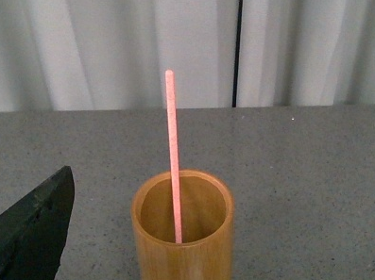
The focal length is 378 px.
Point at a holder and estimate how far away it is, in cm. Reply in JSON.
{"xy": [183, 249], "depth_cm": 26.0}
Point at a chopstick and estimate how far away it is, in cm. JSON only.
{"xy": [173, 150], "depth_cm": 31.3}
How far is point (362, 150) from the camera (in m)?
0.550
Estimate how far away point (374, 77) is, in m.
0.665
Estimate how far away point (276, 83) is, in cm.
66.4
